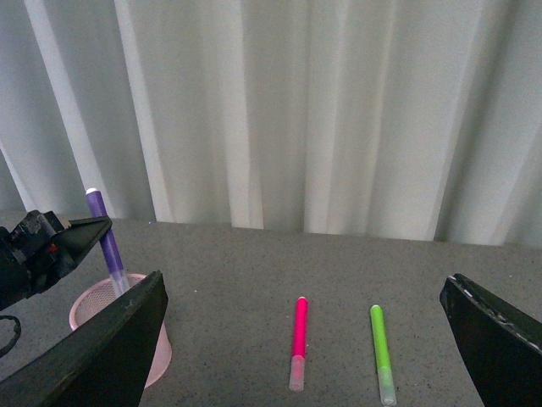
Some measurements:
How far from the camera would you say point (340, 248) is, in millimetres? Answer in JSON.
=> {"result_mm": 590}
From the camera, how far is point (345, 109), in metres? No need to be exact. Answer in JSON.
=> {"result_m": 0.53}
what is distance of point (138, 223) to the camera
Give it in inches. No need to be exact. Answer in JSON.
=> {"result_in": 26}
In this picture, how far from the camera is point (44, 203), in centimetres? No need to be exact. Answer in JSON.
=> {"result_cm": 70}
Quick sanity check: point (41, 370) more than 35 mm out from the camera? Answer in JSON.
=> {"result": true}
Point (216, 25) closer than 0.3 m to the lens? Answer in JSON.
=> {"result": false}
